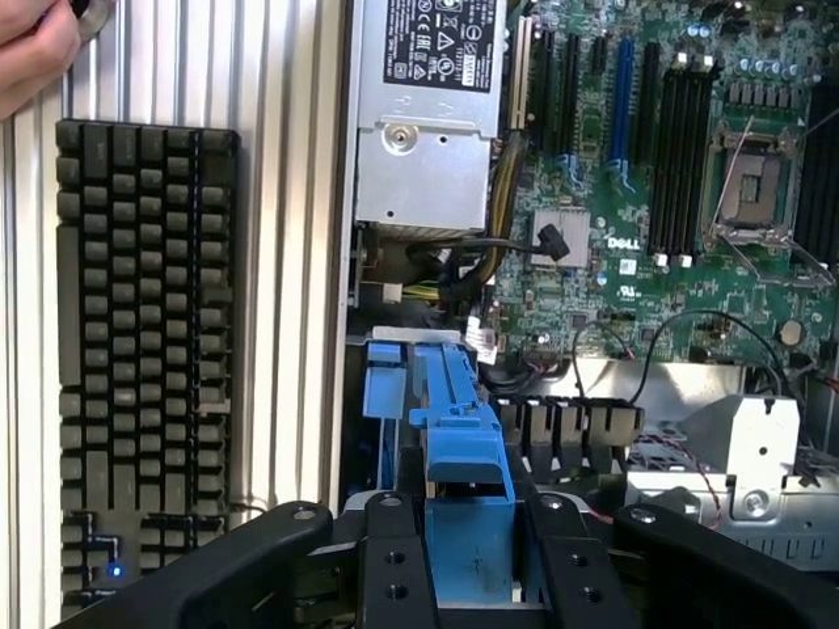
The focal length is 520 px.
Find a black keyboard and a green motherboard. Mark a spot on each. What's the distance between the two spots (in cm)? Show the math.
Black keyboard: pixel (147, 197), depth: about 36.2 cm
Green motherboard: pixel (753, 64), depth: about 40.3 cm
Gap across the image: about 47.0 cm
Depth gap = 40.3 - 36.2 = 4.1 cm
Total distance = sqrt(gap across the image^2 + depth gap^2) = sqrt(47.0^2 + 4.1^2) = 47.2 cm
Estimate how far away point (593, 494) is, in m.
0.341
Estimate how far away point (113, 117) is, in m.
0.386
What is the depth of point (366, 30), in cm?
23.5
